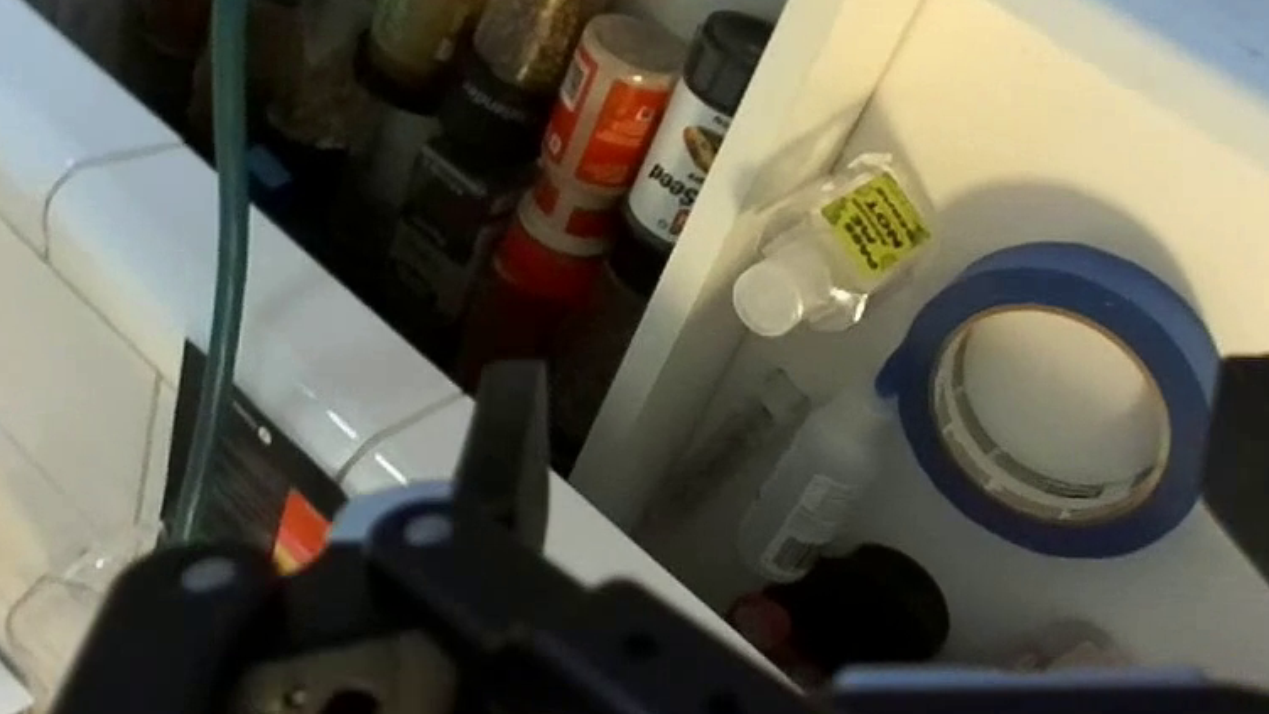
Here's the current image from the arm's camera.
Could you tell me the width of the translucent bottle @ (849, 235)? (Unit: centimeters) 4.5 cm
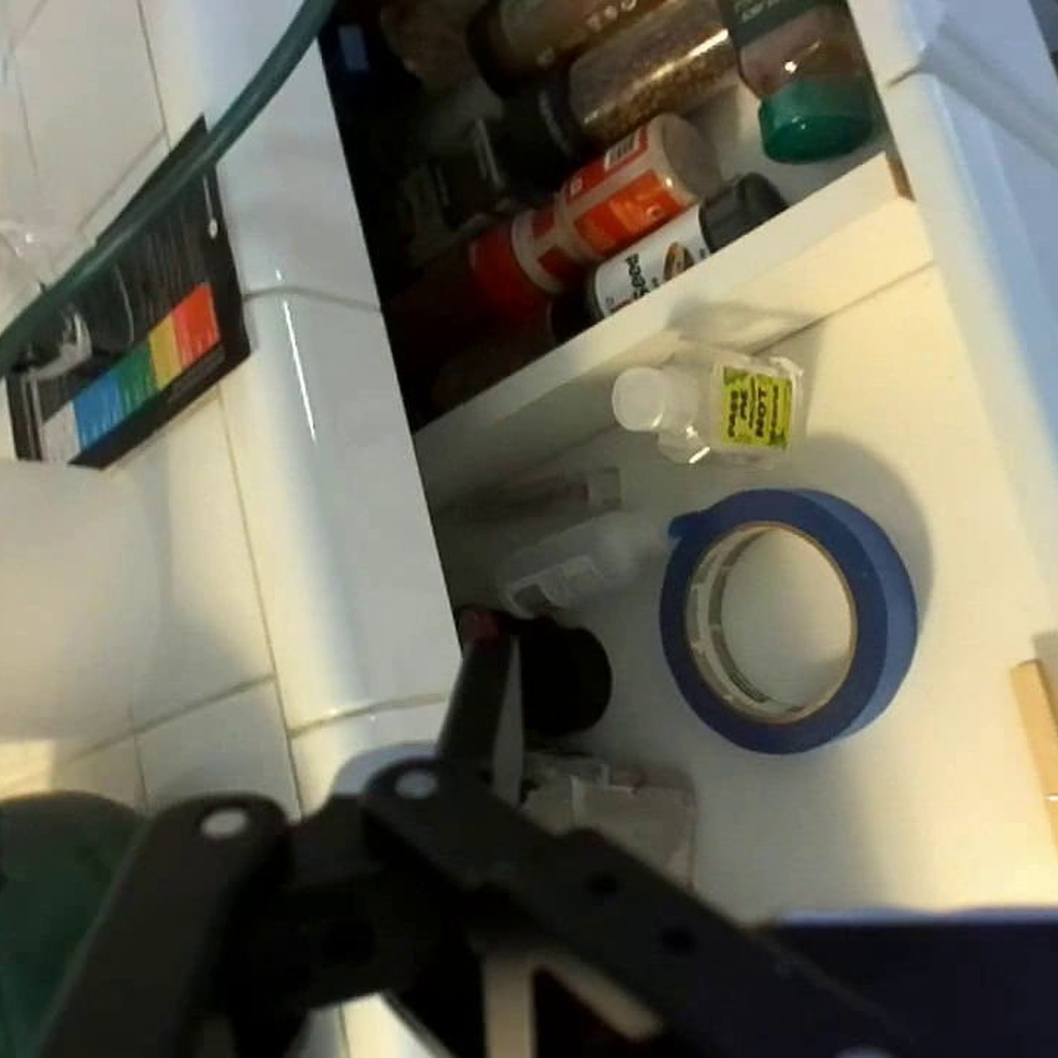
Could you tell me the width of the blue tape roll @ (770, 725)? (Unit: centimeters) 10.9 cm
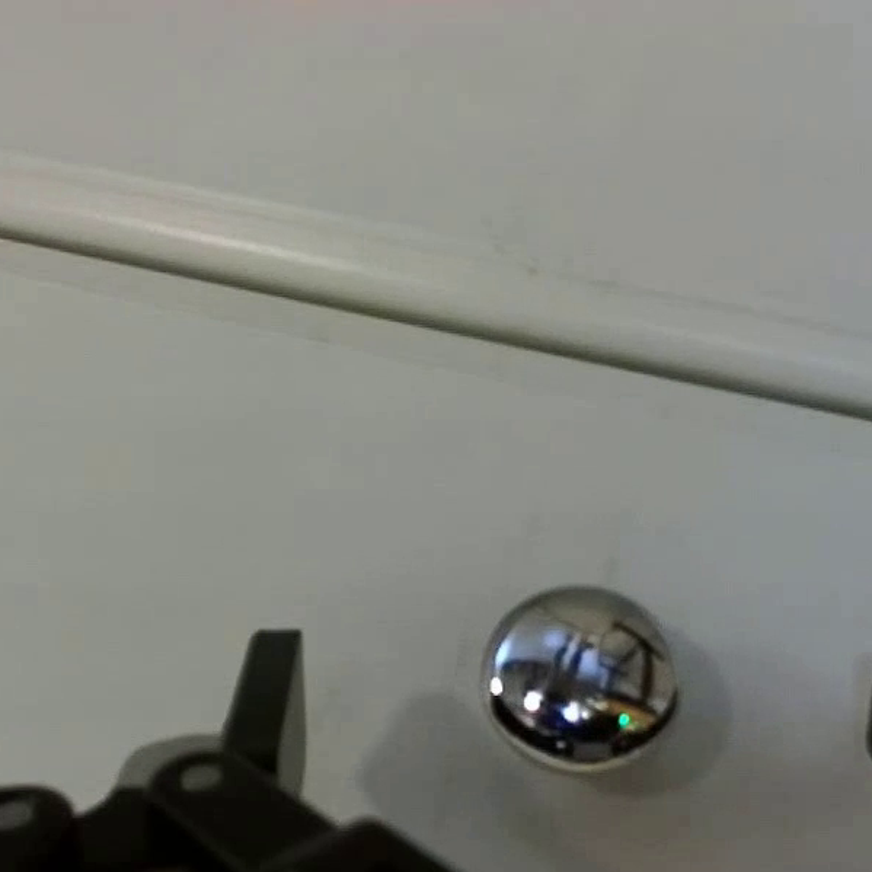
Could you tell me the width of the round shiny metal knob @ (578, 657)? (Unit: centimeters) 3.0 cm
